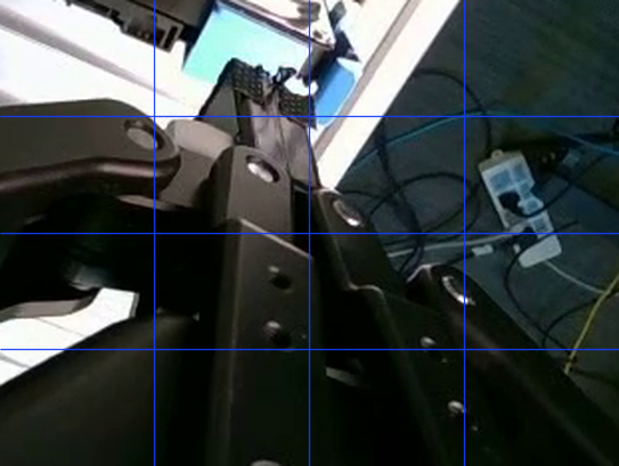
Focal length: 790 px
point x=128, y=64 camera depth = 14 in
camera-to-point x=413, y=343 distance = 4 in
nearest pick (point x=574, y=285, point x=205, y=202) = point x=205, y=202
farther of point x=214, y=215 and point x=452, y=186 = point x=452, y=186
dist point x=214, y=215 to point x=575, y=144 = 50 in
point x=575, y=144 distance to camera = 51 in
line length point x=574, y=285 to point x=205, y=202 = 58 in
